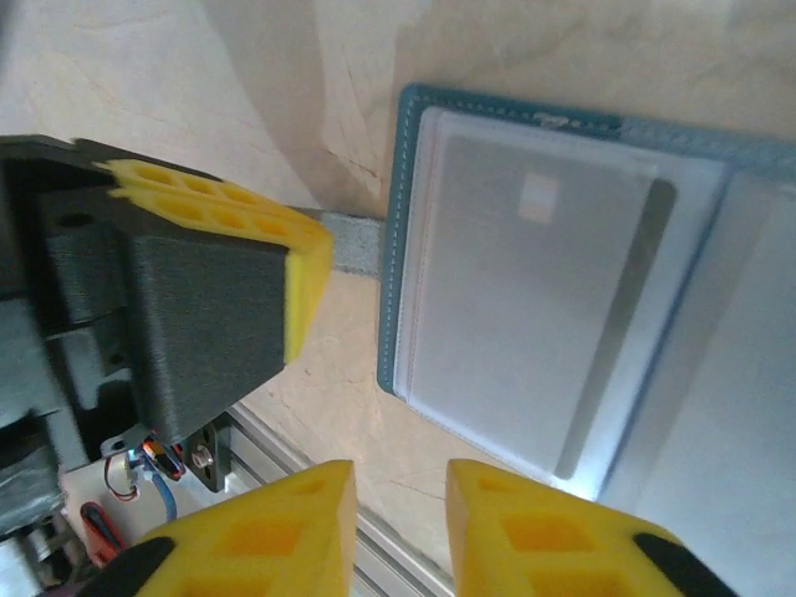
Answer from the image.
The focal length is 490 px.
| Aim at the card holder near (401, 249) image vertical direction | up |
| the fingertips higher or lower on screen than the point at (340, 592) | higher |
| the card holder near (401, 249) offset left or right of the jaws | right: 0.1cm |
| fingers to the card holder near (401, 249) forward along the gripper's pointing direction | 7.5cm |
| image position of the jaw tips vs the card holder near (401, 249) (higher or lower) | lower |
